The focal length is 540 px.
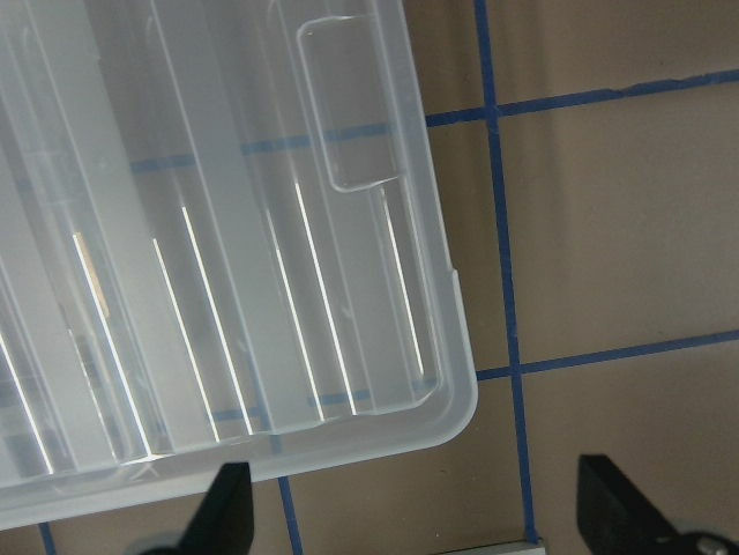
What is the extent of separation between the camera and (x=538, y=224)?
0.48m

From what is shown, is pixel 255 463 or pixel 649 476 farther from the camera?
pixel 649 476

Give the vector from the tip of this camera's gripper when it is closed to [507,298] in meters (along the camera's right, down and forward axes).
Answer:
(0.114, -0.038, 0.339)

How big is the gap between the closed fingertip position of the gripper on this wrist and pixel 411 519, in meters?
0.43

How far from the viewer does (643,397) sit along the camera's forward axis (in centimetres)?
52.7

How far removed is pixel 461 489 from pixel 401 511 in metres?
0.07

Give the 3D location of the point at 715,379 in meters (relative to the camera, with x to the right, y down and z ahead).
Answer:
(0.338, 0.101, 0.526)

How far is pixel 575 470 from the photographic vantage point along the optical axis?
542 mm

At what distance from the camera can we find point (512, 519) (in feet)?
1.81

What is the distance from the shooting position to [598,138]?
469mm

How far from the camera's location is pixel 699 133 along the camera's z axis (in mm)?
471

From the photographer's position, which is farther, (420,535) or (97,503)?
(420,535)

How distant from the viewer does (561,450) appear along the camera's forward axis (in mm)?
537

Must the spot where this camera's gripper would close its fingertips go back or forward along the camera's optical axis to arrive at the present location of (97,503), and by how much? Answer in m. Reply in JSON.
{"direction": "forward", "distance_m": 0.184}

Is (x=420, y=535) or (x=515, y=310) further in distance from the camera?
(x=420, y=535)

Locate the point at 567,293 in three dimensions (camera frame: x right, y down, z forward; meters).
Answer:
(0.182, 0.014, 0.500)

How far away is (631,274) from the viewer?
498mm

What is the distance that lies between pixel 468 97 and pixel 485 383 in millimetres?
263

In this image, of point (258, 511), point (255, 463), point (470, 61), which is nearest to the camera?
point (255, 463)

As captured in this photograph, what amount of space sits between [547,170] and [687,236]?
14.7 centimetres

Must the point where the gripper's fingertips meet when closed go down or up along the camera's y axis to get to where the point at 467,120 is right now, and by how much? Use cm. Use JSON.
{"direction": "up", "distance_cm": 19.2}

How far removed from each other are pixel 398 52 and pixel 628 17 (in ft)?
0.94

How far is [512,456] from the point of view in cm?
53.6

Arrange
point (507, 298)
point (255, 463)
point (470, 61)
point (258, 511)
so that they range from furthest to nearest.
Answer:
point (258, 511) > point (507, 298) > point (470, 61) > point (255, 463)

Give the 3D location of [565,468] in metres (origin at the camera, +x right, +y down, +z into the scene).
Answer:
(0.195, 0.193, 0.542)

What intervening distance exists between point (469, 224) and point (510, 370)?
0.15m

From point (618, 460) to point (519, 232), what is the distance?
0.26 metres
